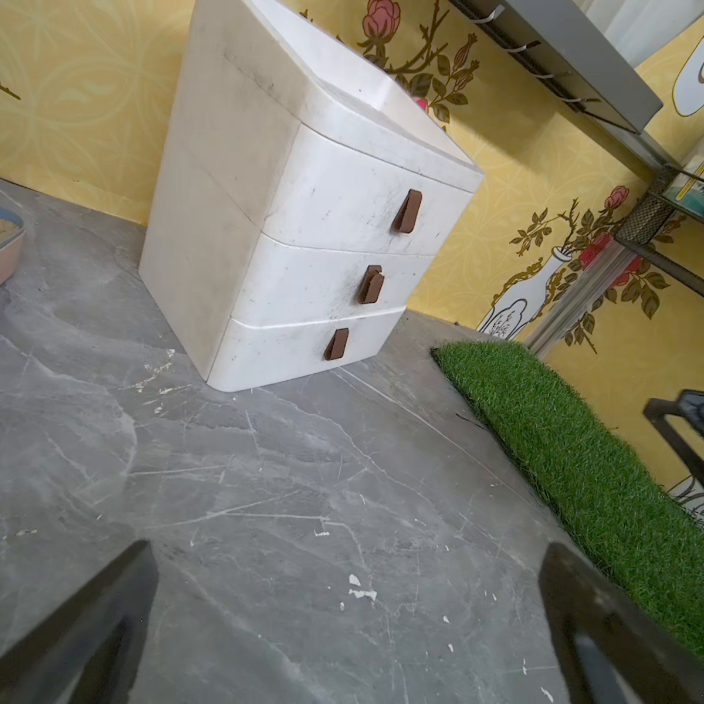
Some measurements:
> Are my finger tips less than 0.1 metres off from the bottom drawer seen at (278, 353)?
no
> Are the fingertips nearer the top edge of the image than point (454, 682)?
yes
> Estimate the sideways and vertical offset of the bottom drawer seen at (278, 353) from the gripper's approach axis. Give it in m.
left: 0.062 metres and down: 0.094 metres
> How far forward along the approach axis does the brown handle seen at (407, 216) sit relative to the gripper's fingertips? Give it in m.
0.309 metres
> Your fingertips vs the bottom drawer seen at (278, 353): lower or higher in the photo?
lower
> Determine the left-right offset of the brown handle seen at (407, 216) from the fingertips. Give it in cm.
right: 6.0 centimetres
